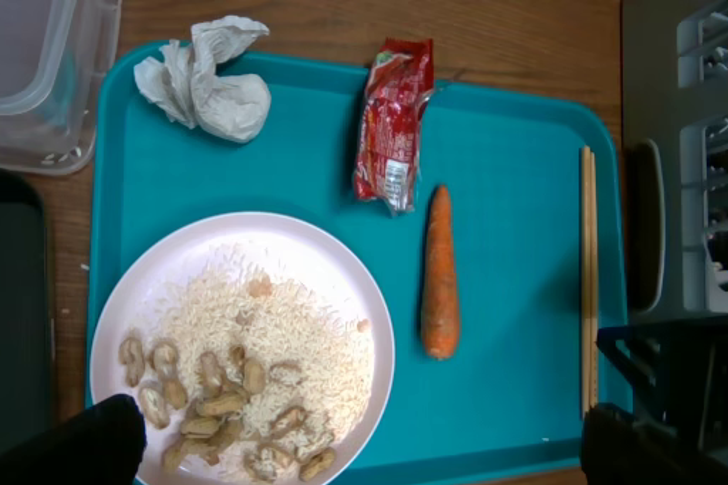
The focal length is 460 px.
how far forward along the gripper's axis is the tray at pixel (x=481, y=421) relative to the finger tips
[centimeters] approx. 19.7 centimeters
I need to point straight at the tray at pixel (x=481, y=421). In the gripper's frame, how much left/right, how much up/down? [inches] right 3.6 inches, down 8.0 inches
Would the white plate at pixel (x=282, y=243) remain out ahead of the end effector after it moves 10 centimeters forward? yes
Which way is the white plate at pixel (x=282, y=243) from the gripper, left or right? left
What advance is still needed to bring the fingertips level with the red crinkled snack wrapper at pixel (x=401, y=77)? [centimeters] approx. 28.9 centimeters
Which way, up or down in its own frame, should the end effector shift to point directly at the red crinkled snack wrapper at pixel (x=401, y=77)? up
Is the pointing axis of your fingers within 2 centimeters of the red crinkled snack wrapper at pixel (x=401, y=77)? no
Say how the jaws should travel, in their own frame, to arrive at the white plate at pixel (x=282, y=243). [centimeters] left 5.4 centimeters, down 5.6 centimeters, forward 21.1 centimeters
